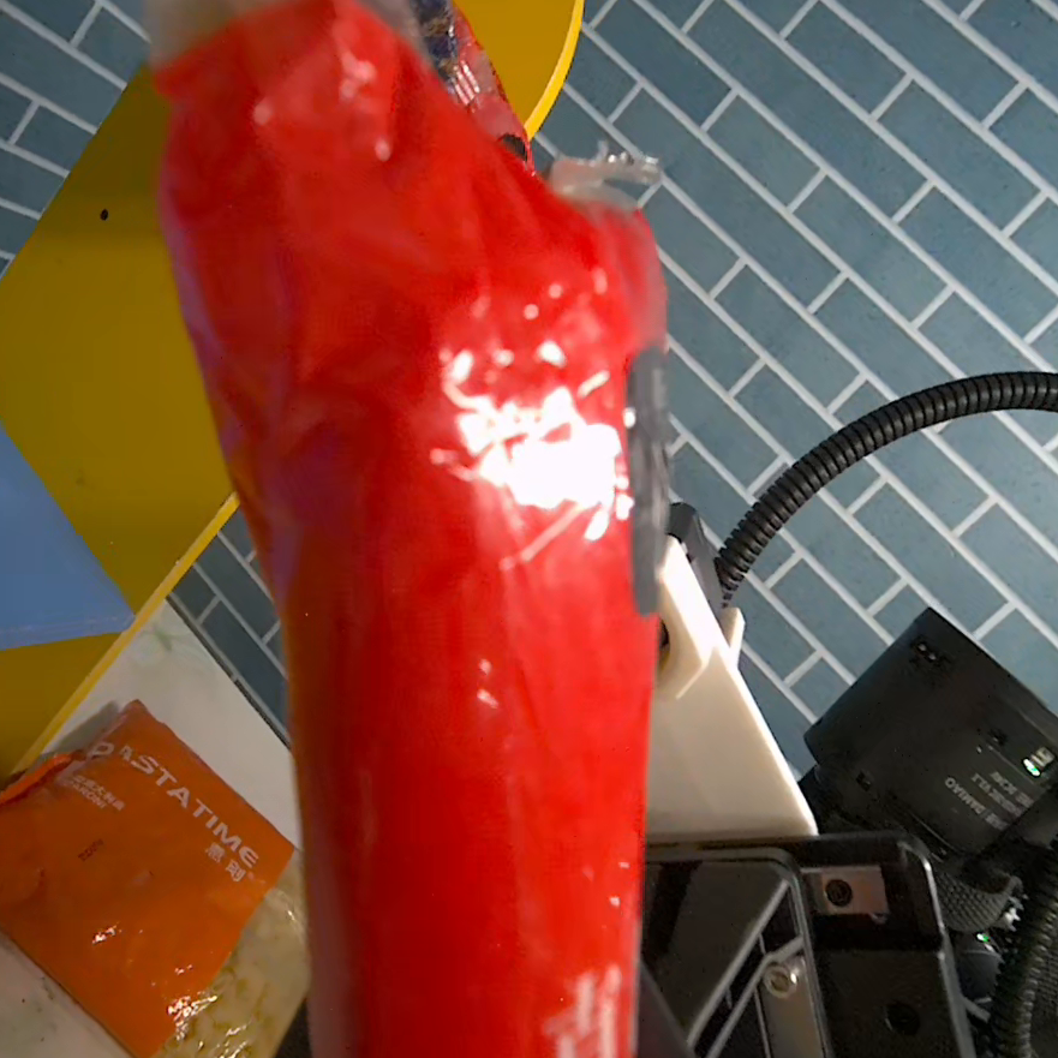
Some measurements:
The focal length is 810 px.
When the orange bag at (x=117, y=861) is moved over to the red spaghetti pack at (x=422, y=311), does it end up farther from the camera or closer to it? closer
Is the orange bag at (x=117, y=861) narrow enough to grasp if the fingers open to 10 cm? No
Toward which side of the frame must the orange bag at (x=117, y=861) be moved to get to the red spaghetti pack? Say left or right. right
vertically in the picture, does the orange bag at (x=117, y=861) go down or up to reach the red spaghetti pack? up
